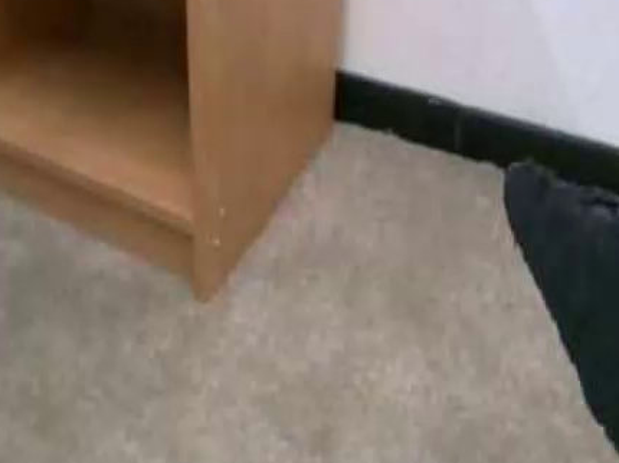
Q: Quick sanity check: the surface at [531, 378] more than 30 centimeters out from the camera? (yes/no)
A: yes
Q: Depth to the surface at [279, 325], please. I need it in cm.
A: 66.3 centimeters
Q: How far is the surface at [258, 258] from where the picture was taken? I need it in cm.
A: 72.8 centimeters
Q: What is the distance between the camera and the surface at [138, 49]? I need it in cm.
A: 86.8 centimeters
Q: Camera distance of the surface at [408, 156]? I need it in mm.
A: 874 millimeters
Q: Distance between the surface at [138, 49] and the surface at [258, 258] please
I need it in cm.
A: 29.0 centimeters
